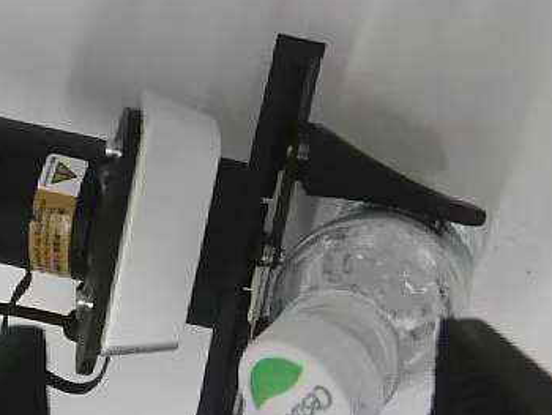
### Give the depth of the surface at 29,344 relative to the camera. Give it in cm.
10.8

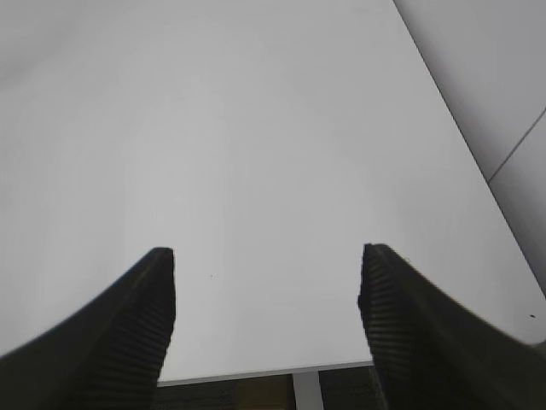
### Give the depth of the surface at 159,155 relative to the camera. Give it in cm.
46.5

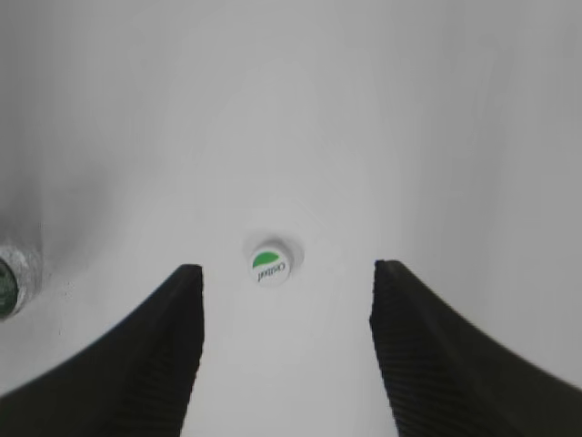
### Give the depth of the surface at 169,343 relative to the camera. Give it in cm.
9.1

